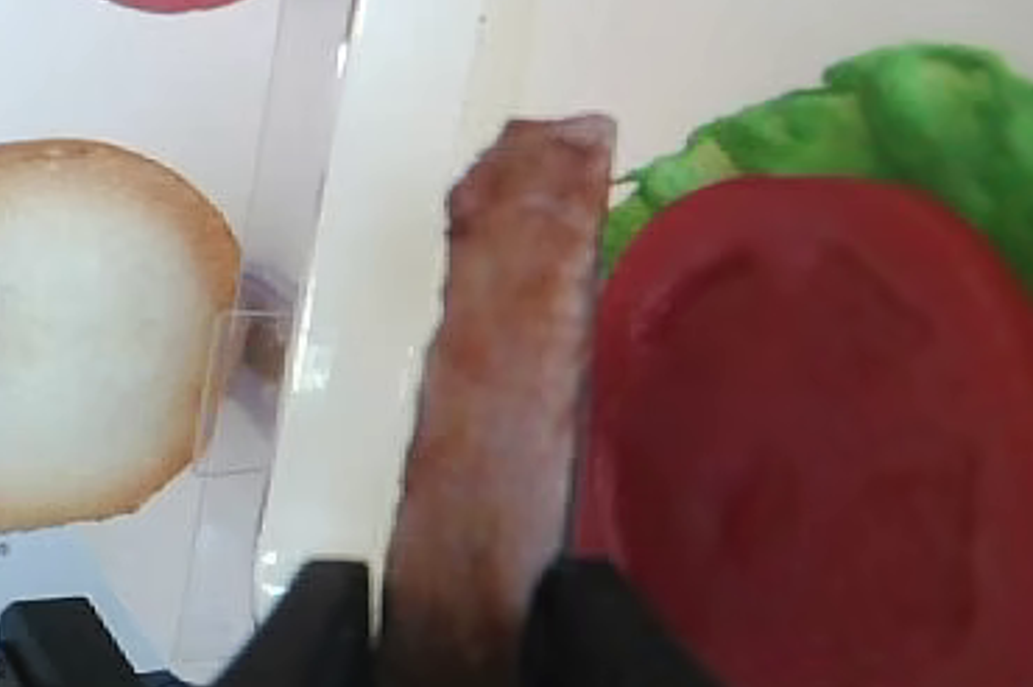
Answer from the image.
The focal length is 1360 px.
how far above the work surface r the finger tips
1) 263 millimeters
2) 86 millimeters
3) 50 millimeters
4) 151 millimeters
2) 86 millimeters
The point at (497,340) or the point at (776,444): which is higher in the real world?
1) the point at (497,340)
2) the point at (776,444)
1) the point at (497,340)
